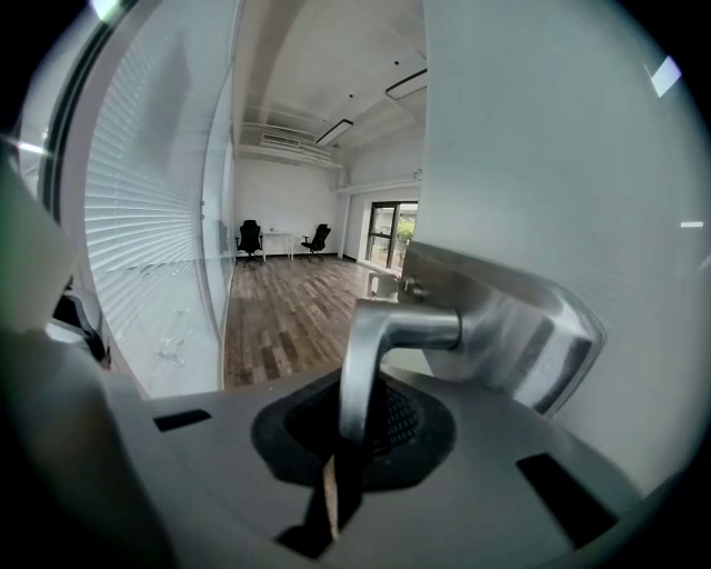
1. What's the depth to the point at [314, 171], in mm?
4494 mm
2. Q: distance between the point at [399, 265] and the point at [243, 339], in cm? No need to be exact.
369 cm
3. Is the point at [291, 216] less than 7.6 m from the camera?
yes
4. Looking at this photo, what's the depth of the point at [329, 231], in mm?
5074 mm
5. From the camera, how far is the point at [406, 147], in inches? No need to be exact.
116 in
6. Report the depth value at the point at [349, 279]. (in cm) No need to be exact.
349 cm
